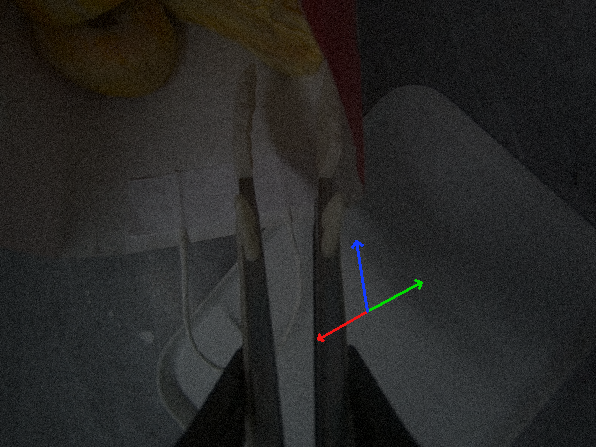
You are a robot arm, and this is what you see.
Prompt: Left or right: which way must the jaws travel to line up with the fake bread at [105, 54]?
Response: left

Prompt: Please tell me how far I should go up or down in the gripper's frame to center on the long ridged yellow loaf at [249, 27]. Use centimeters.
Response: up: 11.7cm

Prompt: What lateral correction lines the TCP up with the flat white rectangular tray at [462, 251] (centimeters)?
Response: right: 13.2cm

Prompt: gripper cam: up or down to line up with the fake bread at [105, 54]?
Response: up

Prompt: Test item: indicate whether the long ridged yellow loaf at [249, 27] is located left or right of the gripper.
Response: left

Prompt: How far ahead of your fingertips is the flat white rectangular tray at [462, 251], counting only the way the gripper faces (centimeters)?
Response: 9.9cm

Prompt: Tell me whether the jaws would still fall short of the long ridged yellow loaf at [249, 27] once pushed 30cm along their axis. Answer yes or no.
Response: no

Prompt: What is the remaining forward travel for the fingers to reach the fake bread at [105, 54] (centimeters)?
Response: 13.0cm

